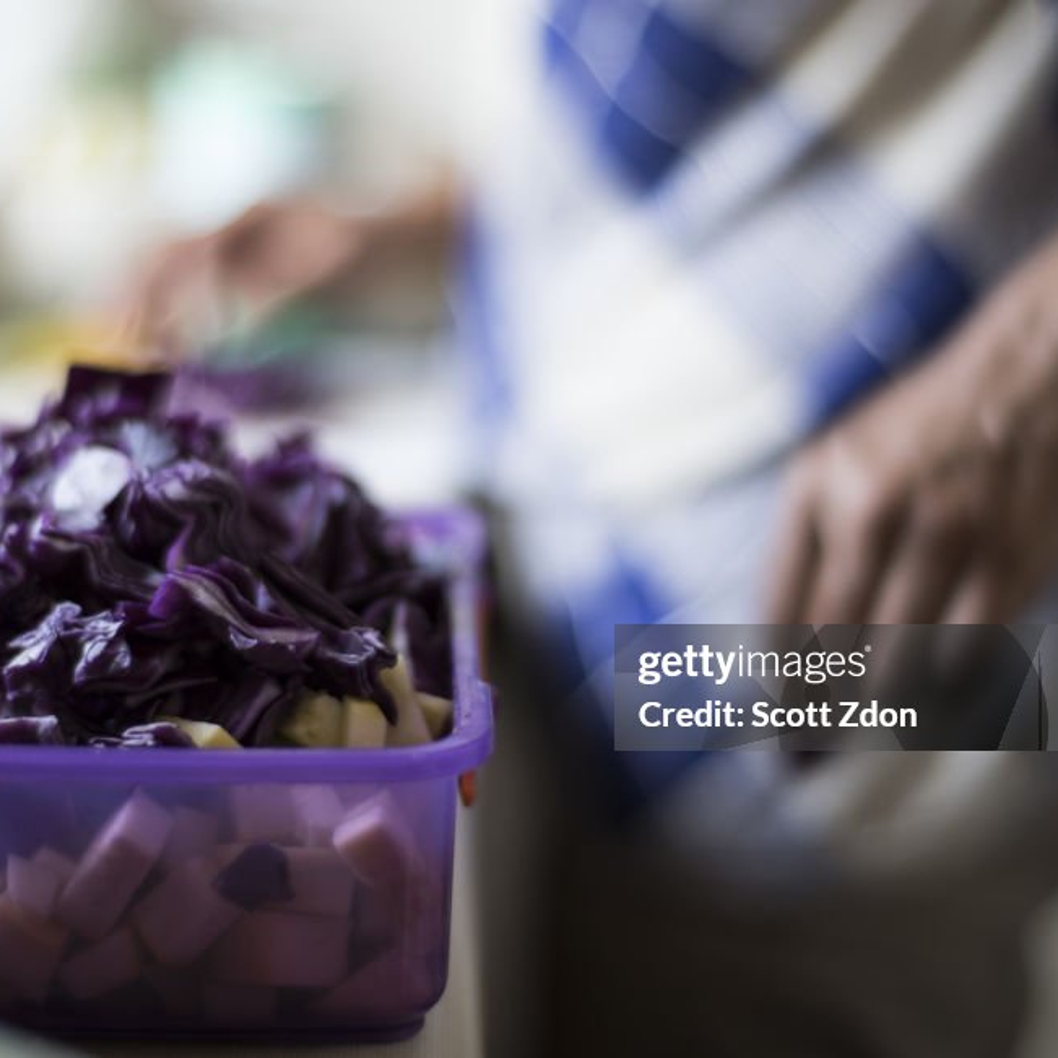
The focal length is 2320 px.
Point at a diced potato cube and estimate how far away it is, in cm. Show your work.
Location: (114, 867)
Opposite edges: (75, 930), (156, 803)
Size in pixels = √((156 - 75)² + (930 - 803)²) = 151 px
True size ≈ 3.1 cm
Depth = focal length · true size / size in pixels = 2320 · 3.1 / 151 = 47.6 cm
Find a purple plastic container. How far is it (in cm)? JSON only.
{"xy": [104, 862], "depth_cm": 47.1}
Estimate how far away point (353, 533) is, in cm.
58.5
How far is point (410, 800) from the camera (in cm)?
47.4
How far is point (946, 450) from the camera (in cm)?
65.2
